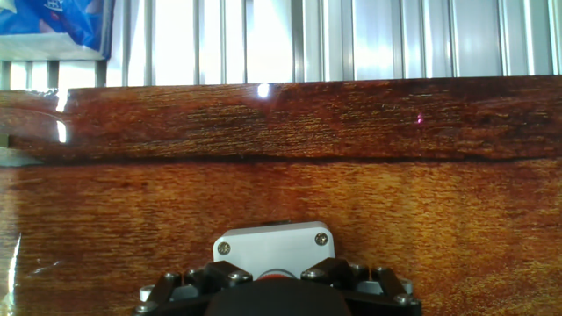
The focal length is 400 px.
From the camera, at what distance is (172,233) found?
1.008ft

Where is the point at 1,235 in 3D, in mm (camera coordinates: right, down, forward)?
(-221, 64, 311)

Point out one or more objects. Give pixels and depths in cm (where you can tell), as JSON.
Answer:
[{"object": "grey box", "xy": [274, 248]}, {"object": "blue packet", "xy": [54, 25], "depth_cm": 28.5}]

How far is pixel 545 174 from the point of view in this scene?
0.303 meters

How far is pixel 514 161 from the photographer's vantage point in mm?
304

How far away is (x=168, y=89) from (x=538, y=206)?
300mm

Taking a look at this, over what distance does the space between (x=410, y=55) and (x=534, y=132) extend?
11.1 centimetres

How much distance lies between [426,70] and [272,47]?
0.123 meters

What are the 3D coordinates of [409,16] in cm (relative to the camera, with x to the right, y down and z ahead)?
(10.1, -11.1, 31.9)

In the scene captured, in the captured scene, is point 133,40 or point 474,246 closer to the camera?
point 474,246

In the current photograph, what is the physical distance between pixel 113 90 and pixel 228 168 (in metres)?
0.112

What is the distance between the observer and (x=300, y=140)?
0.311 metres

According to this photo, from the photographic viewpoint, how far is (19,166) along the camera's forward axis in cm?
31.5

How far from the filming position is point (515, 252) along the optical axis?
29.9 cm

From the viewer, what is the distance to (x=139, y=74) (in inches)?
12.63

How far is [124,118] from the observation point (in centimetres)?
31.6
